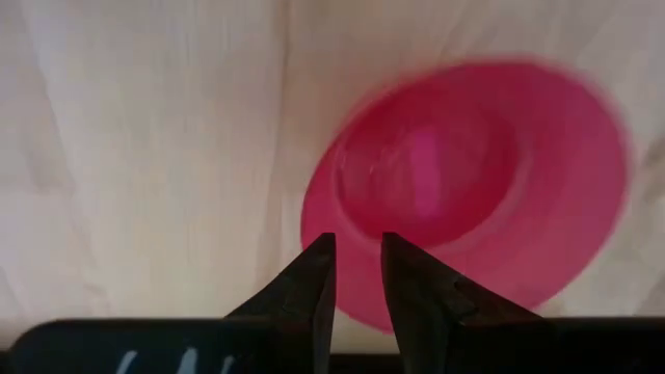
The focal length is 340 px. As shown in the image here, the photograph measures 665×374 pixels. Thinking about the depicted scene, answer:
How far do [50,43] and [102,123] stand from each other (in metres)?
0.032

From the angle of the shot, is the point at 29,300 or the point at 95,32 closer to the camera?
the point at 95,32

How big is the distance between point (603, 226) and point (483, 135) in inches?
3.79

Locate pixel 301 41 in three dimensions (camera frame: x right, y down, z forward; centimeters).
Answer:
(-1.3, -5.9, 13.2)

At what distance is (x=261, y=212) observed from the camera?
16.9cm

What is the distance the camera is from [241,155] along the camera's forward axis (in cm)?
15.4

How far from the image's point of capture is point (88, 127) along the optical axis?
142mm

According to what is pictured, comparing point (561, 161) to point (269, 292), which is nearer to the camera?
point (269, 292)

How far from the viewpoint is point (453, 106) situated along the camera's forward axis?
148mm

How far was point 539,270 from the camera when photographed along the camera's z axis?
0.623 ft

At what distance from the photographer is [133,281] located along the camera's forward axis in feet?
0.603

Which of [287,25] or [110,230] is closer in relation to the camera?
[287,25]

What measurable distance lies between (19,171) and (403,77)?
0.174 m

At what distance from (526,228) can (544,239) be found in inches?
0.57

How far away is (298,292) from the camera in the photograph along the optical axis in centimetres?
6.5

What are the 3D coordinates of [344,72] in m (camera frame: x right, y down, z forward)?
(0.004, -0.049, 0.139)

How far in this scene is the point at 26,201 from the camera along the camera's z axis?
0.156 metres
